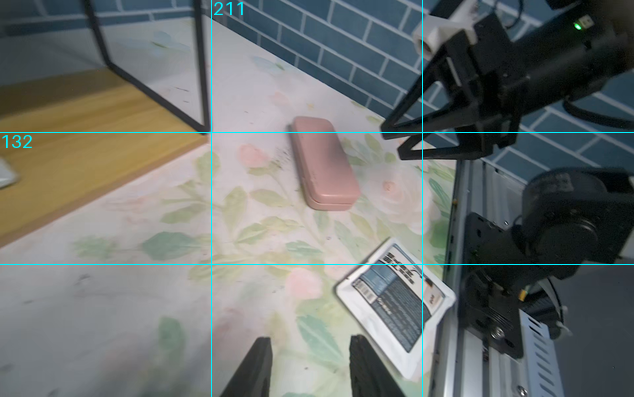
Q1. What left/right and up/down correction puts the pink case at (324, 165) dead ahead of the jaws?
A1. 0.7 inches right, 0.2 inches up

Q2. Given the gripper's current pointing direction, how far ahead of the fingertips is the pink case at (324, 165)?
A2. about 9.1 inches

